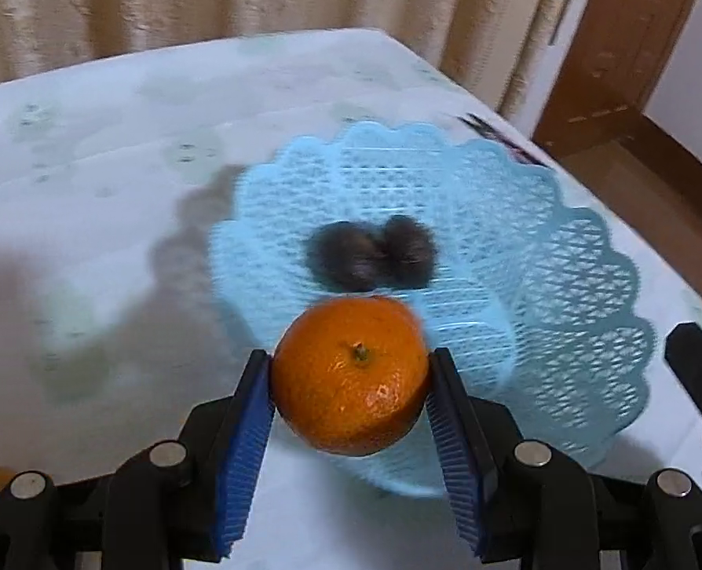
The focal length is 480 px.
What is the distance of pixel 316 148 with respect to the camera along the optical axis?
10.08 inches

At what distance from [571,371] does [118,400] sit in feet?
0.719

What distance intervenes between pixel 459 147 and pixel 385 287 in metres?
0.104

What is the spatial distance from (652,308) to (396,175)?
0.206 meters

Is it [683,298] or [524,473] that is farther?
[683,298]

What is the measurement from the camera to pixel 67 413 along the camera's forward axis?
0.621 feet

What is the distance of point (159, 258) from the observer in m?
0.254

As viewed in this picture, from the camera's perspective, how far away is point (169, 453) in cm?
7.7

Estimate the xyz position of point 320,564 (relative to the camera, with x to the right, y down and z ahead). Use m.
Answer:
(-0.012, 0.114, 0.173)

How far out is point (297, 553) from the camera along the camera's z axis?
17.4 centimetres

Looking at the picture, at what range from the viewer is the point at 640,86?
1756 mm

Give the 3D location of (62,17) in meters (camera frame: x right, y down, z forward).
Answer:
(-0.389, -0.347, 0.488)

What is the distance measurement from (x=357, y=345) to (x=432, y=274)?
14.7cm

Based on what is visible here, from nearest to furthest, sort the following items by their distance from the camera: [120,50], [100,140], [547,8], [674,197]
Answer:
[100,140] < [120,50] < [547,8] < [674,197]

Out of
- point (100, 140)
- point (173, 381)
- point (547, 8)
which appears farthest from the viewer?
point (547, 8)

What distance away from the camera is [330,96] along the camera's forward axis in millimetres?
386

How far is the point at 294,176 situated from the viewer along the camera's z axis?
0.823ft

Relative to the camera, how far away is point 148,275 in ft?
0.805

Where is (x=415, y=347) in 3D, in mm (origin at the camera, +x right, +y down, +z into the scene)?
(16, 15, 116)

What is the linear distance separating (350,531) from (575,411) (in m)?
0.114

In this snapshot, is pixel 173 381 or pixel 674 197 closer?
pixel 173 381

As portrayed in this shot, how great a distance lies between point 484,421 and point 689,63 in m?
2.432

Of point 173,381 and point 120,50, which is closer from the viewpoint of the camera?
point 173,381
